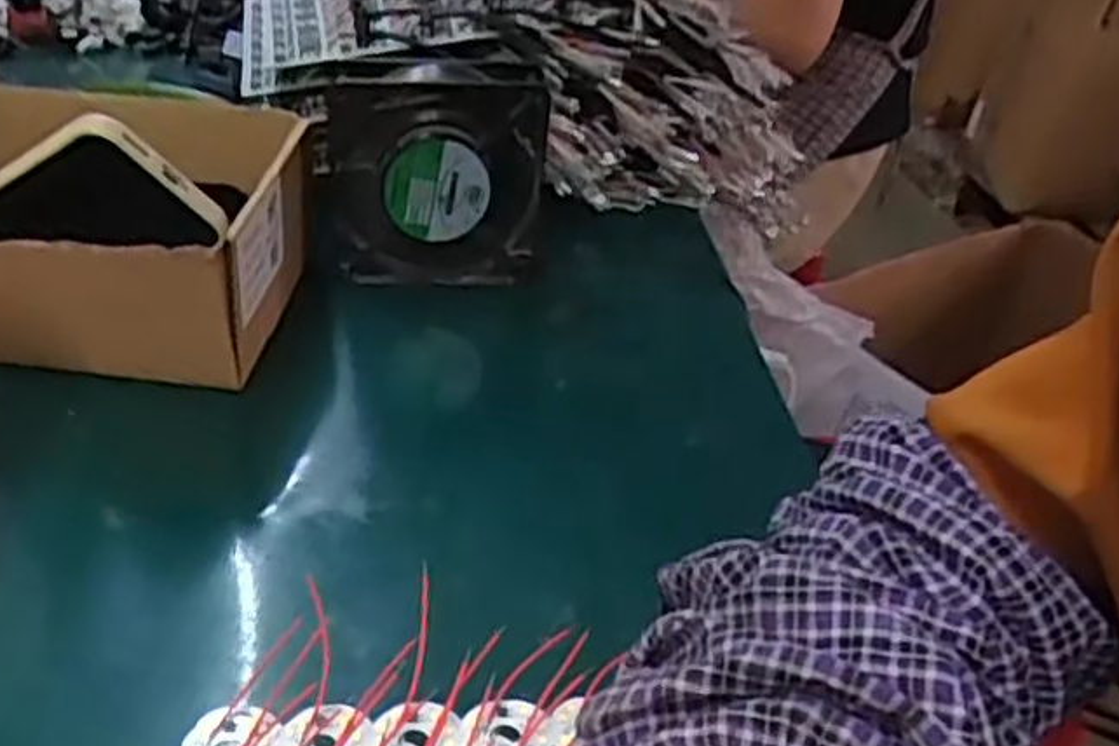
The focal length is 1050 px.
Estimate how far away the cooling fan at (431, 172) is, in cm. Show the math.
Opposite edges: (317, 189), (542, 189)
Physical span ~ 13.0 cm
Span in pixels = 542 - 317 = 225 px
Depth = focal length * physical span / span in pixels = 1050 * 13.0 / 225 = 60.7 cm
